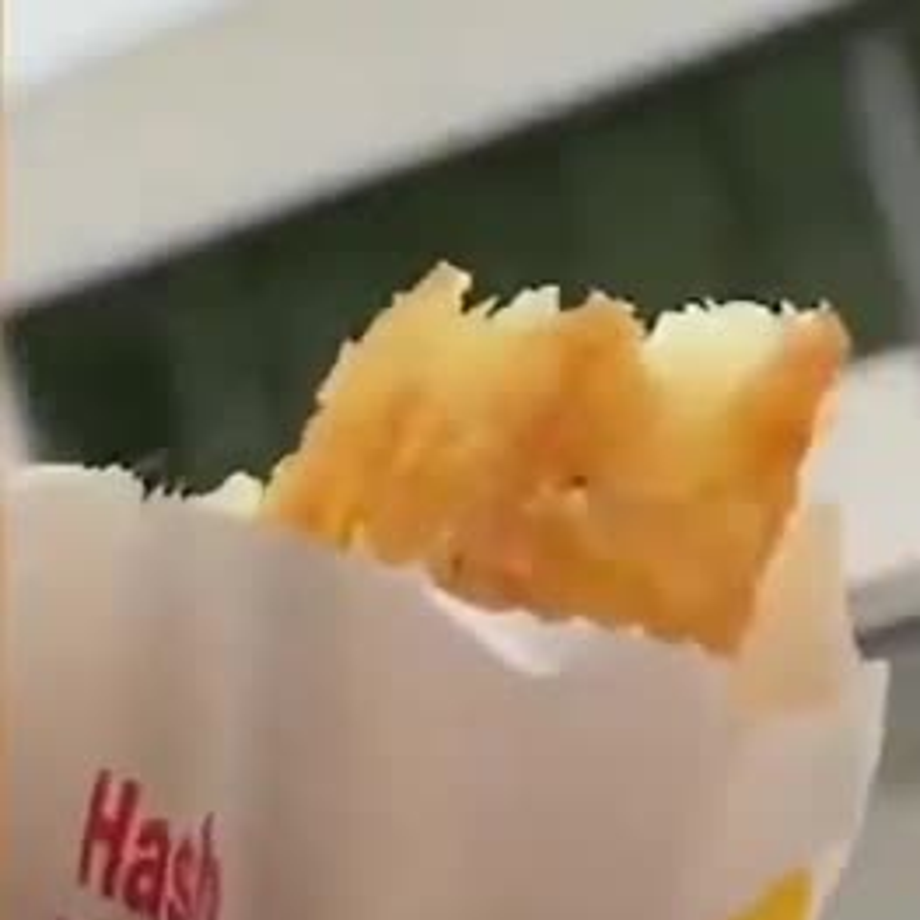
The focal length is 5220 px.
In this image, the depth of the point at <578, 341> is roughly 64 centimeters.
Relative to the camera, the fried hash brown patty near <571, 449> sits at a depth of 64 centimeters.
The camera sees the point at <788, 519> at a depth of 65 centimeters.
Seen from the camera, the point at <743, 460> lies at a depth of 64 centimeters.
